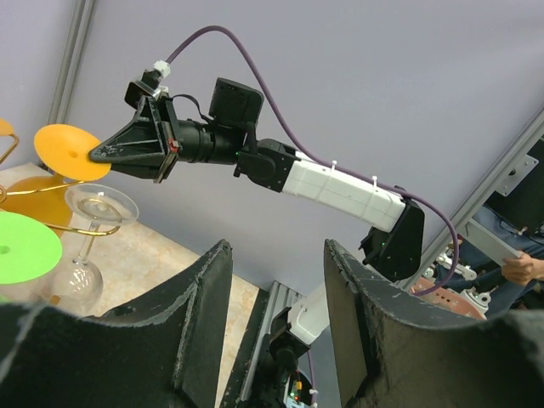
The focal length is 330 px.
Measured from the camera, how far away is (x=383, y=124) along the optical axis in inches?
29.96

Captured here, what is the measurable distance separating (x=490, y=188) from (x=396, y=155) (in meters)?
0.228

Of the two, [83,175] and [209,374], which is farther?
[83,175]

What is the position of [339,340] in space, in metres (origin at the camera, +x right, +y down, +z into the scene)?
(0.021, 0.045, 0.109)

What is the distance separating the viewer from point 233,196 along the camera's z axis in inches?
35.01

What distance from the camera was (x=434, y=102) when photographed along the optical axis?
72.8 cm

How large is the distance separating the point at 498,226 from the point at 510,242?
0.055 meters

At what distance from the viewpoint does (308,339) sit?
596 mm

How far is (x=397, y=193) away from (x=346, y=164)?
29.7cm

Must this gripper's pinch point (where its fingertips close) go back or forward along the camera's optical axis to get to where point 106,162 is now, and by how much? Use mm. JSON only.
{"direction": "forward", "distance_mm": 222}

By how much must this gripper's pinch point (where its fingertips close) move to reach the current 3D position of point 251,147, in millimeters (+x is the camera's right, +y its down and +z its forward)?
(-36, -99, 317)

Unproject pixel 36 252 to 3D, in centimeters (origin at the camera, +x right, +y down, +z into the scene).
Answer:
(-18.0, 3.6, 24.5)

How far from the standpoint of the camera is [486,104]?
2.348 feet

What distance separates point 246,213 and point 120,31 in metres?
0.538

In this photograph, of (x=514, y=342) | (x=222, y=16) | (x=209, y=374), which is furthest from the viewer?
(x=222, y=16)

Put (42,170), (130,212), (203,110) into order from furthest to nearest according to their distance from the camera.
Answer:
(42,170), (203,110), (130,212)

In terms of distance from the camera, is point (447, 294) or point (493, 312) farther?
point (493, 312)

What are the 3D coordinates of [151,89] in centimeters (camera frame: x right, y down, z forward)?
(-17.4, -16.1, 46.1)

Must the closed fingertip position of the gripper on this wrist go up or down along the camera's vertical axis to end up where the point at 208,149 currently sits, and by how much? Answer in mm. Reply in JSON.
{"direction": "up", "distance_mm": 96}

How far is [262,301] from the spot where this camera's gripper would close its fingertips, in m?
0.758

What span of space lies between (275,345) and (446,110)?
24.18 inches

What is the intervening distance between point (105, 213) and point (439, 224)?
760 mm

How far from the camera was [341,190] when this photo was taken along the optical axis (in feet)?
1.592

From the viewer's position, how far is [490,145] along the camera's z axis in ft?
2.440

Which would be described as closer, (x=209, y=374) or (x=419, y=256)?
(x=209, y=374)

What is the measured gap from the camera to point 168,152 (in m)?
0.396

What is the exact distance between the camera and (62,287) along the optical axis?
1.137 feet
